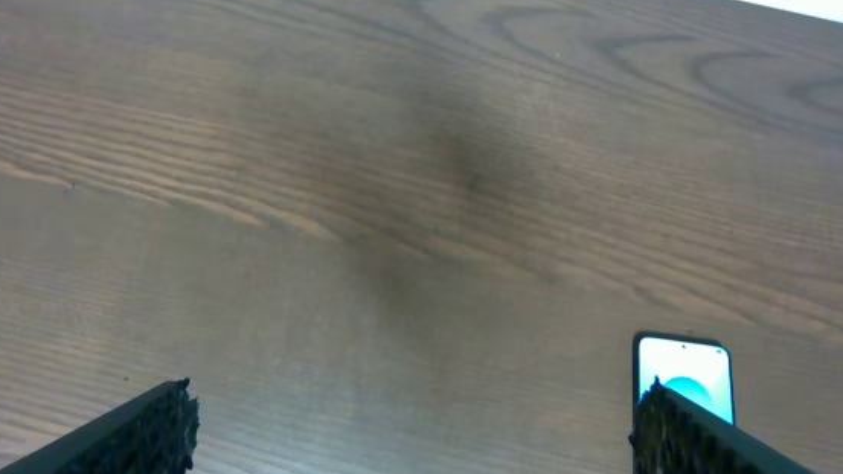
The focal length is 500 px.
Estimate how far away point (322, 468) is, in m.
0.338
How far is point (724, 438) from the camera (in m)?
0.071
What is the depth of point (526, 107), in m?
0.450
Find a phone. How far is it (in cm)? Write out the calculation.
Pixel: (688, 360)
Endpoints: (632, 368), (732, 383)
Apparent size = √((732 − 632)² + (383 − 368)²) = 101 px
Physical size ≈ 7.7 cm
Distance from the camera = focal length × physical size / apparent size = 500 × 7.7 / 101 = 38.1 cm
